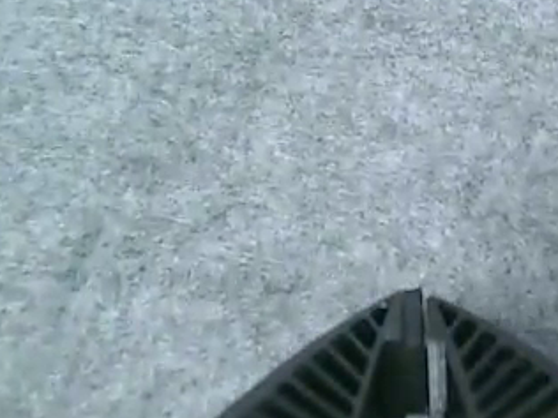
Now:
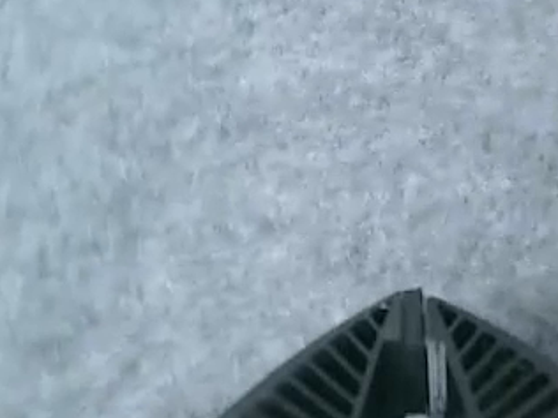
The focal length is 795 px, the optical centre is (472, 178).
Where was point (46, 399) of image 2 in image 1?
[128, 218]
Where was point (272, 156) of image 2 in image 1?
[411, 62]
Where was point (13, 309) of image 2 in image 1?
[117, 117]
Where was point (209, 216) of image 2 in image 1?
[334, 98]
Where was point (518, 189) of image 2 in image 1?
out of view
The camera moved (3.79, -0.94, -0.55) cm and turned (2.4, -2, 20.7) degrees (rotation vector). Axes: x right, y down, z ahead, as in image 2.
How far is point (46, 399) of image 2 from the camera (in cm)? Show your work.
Same point in image 1: (128, 218)
Lens distortion: small
With the camera's turn undone = (128, 218) rotated by (-2.4, 2, -20.7) degrees = (200, 363)
Shift in x = 200 - 46 = 154 px
Pixels from centre = 200 - 472 = -272 px
Depth = (focal length * move right - pixels from centre * move ahead) / shift = (795 * 3.79 - (-272) * (-0.55)) / 154 = (3013.05 - 149.6) / 154 = 2863.45 / 154 = 18.6 cm
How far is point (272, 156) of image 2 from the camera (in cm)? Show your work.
Same point in image 1: (411, 62)
Lens distortion: small
With the camera's turn undone = (411, 62) rotated by (-2.4, 2, -20.7) degrees = (408, 119)
Shift in x = 408 - 272 = 136 px
Pixels from centre = 408 - 472 = -64 px
Depth = (focal length * move right - pixels from centre * move ahead) / shift = (795 * 3.79 - (-64) * (-0.55)) / 136 = (3013.05 - 35.2) / 136 = 2977.85 / 136 = 21.9 cm
